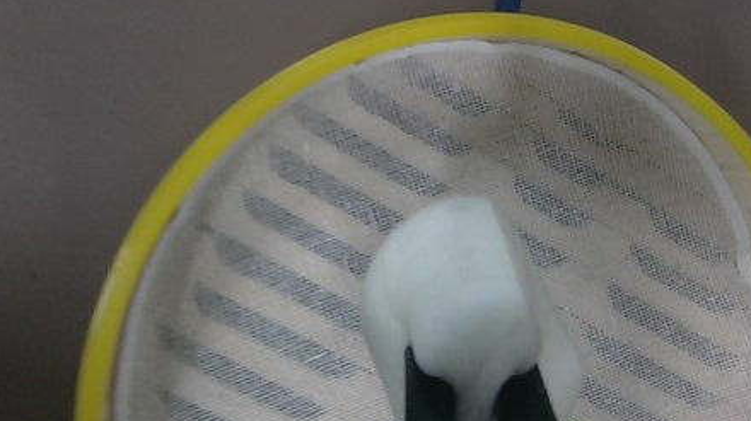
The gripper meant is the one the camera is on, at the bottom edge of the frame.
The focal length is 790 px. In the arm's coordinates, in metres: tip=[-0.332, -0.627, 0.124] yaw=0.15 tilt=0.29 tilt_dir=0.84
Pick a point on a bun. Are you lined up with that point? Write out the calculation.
Bun: pixel (456, 290)
Going straight down, the gripper lands at: (465, 397)
Error right in the image ≈ 0.006 m
Error up in the image ≈ 0.017 m
Image right, in the arm's axes = (cos(yaw), sin(yaw)) = (cos(0.15), sin(0.15)) = (0.989, 0.149)
Image up, in the arm's axes = (-sin(yaw), cos(yaw)) = (-0.149, 0.989)
Move = error right × image right + error up × image up = 0.006 × (0.989, 0.149) + 0.017 × (-0.149, 0.989) = (0.003, 0.018) m
Target = tip + move = (-0.332, -0.627) + (0.003, 0.018) = (-0.329, -0.609) m
Length of the move = √(0.003² + 0.018²) = 0.018 m
Lined up (within 0.02 m)? 0.018 < 0.02, so yes
